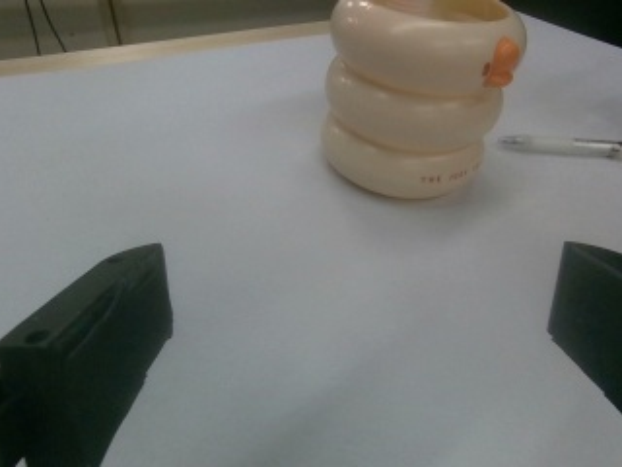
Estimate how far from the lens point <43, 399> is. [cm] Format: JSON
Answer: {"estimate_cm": 5.5}
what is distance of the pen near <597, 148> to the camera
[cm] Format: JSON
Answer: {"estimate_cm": 30.9}
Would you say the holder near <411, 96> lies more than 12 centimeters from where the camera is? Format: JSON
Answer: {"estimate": true}
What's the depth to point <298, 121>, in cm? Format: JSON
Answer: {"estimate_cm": 31.3}
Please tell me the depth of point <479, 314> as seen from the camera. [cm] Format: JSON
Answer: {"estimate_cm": 19.4}
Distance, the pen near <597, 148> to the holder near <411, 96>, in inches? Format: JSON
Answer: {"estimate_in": 7.6}
